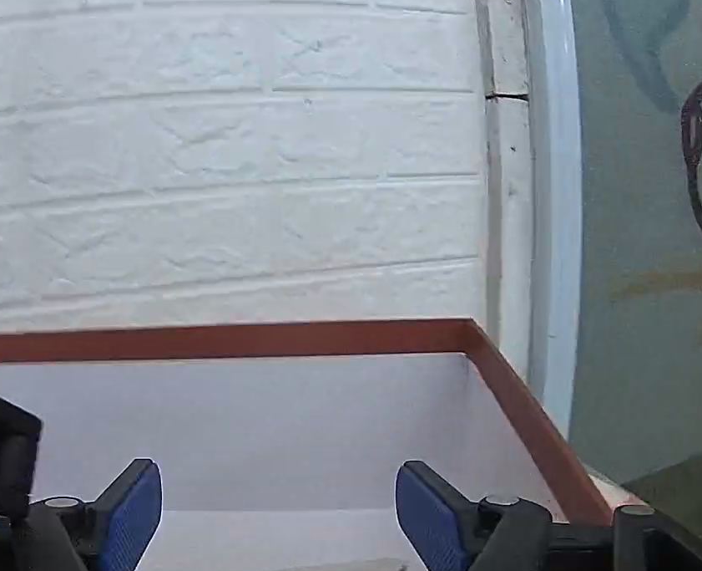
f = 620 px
1. Need to know if the spot at pixel (469, 252) is further from the camera than the spot at pixel (142, 313).
Yep
2. Could you estimate how far the spot at pixel (431, 235) is from the camera?
21.5 in
3. What's the 3D distance the spot at pixel (469, 252) to the spot at pixel (113, 522)?
19.6 in
4. Of the spot at pixel (181, 7) and the spot at pixel (487, 52), which lies nearer to the camera?
The spot at pixel (181, 7)
5. between the spot at pixel (528, 200) and the spot at pixel (113, 522) which is further from camera
The spot at pixel (528, 200)
